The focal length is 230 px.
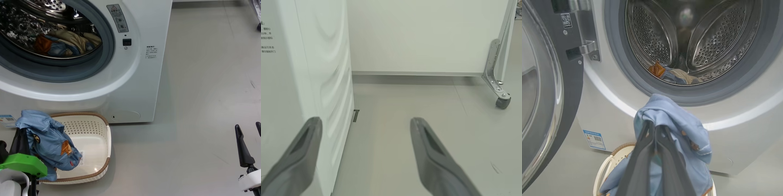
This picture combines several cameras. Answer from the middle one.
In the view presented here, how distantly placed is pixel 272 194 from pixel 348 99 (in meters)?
0.71

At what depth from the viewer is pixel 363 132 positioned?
798 mm

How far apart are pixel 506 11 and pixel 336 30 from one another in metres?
0.72

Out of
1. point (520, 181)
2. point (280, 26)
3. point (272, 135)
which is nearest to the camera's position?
point (280, 26)

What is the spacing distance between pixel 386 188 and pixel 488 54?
0.74 meters

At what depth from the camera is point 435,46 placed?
39.03 inches

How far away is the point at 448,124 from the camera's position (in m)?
0.87

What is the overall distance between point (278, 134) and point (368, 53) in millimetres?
651

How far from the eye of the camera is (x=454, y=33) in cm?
96.9

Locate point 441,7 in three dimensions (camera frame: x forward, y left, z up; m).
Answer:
(0.906, -0.189, 0.349)

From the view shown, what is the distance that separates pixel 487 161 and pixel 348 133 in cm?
45.4

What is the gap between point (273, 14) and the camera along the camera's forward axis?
277 millimetres

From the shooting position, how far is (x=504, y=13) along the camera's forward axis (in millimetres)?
947

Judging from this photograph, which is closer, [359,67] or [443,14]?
[443,14]

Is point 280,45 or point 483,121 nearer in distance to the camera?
point 280,45

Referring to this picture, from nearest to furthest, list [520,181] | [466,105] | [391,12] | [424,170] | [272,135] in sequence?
[424,170] < [272,135] < [520,181] < [391,12] < [466,105]

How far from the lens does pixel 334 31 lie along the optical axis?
1.715 ft

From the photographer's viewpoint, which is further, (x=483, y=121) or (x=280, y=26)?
(x=483, y=121)

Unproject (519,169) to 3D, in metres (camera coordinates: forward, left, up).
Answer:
(0.715, -0.373, -0.210)

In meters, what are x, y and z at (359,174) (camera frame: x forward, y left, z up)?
(0.644, 0.093, -0.223)

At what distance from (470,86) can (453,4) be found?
38.8 cm

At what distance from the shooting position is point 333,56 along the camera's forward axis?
536 millimetres

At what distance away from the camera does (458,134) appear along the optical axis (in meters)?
0.83
